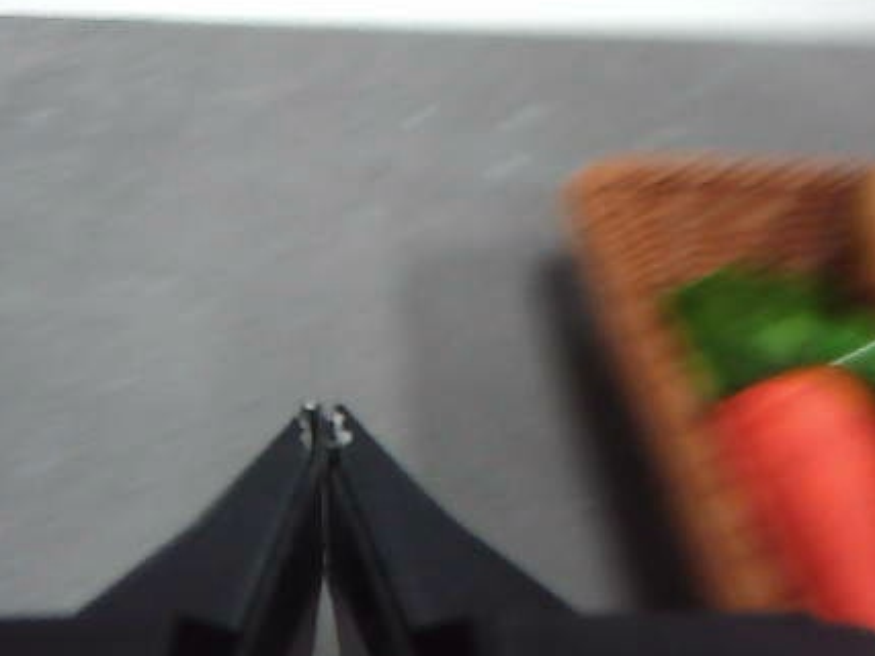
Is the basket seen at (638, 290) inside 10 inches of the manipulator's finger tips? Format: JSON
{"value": true}

